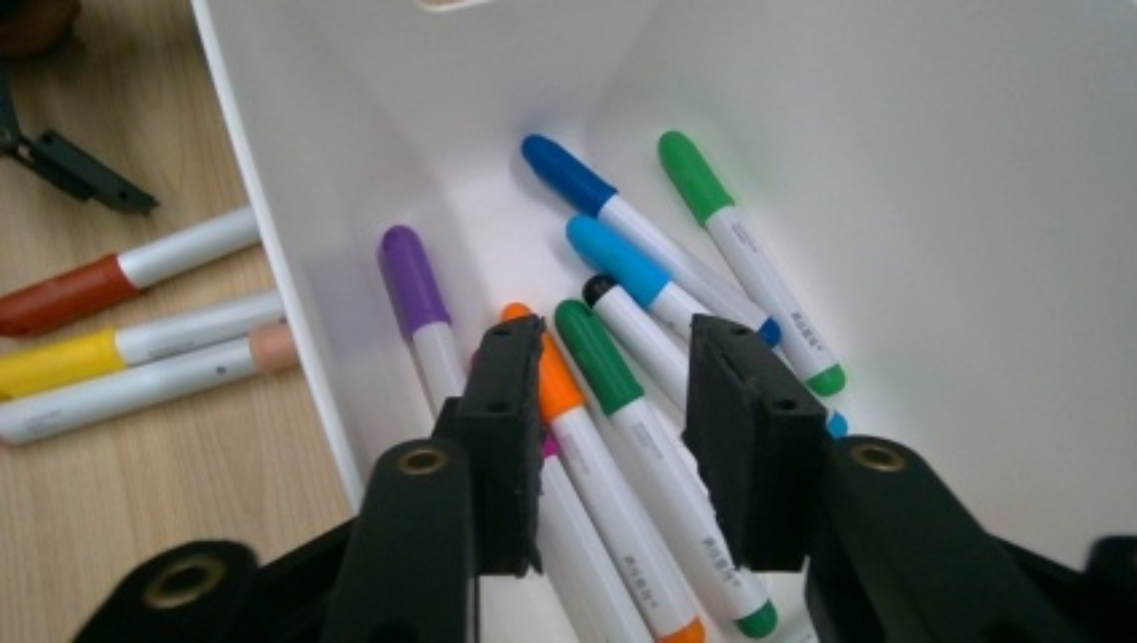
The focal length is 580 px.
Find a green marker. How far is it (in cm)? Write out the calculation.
Location: (816, 365)
Opposite edges: (667, 136), (833, 392)
Apparent size = √((833 − 667)² + (392 − 136)²) = 305 px
Real size ≈ 13.2 cm
Distance from the camera = focal length × real size ÷ apparent size = 580 × 13.2 ÷ 305 = 25.1 cm
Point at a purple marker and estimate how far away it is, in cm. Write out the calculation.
Location: (419, 309)
Opposite edges: (403, 323), (443, 308)
Apparent size = √((443 − 403)² + (323 − 308)²) = 43 px
Real size ≈ 1.6 cm
Distance from the camera = focal length × real size ÷ apparent size = 580 × 1.6 ÷ 43 = 21.6 cm
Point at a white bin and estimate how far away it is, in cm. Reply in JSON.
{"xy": [913, 127], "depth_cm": 18.1}
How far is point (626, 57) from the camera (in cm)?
23.6
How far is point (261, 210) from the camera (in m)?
0.085
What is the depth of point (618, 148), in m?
0.270
